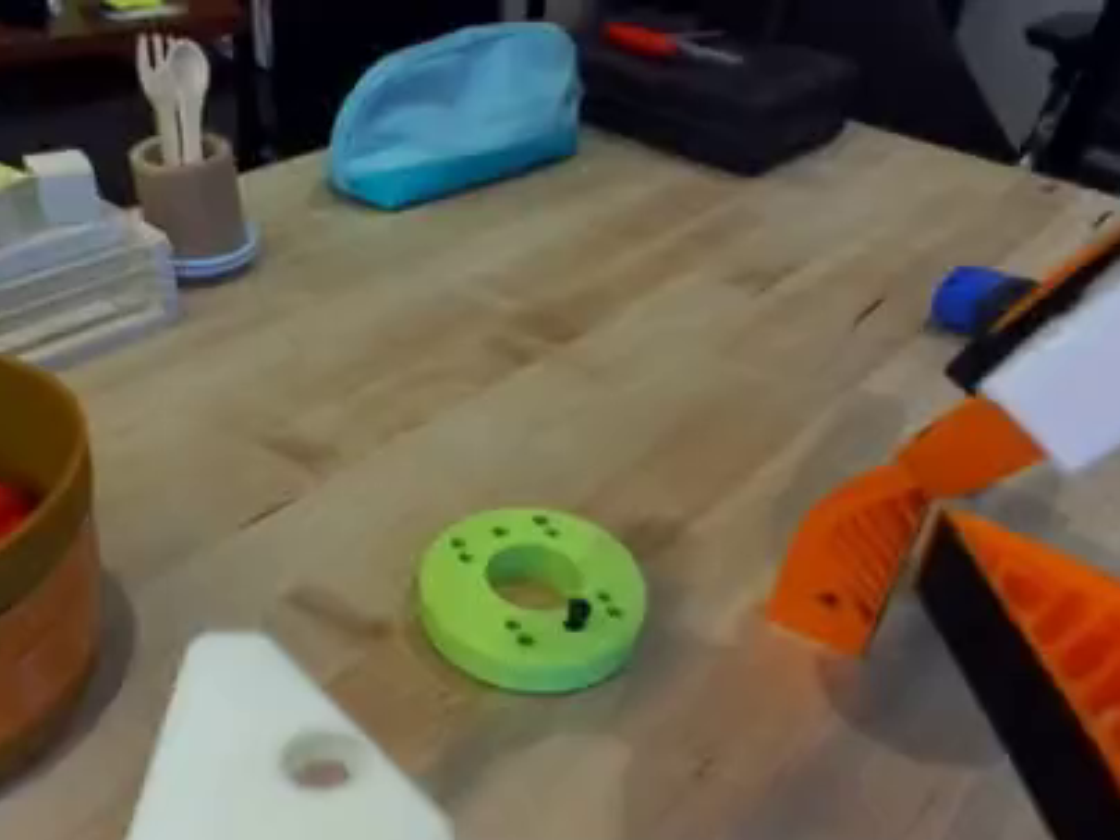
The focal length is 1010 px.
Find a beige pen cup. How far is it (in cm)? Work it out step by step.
Position in the image: (192, 206)
Edge pixels: (143, 205), (238, 189)
Apparent size = sqrt((238 - 143)**2 + (205 - 189)**2) = 96 px
Real size ~ 5.6 cm
Distance from the camera = focal length * real size / apparent size = 1010 * 5.6 / 96 = 58.9 cm
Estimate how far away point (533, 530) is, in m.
0.412
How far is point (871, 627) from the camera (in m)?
0.385
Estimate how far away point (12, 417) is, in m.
0.354
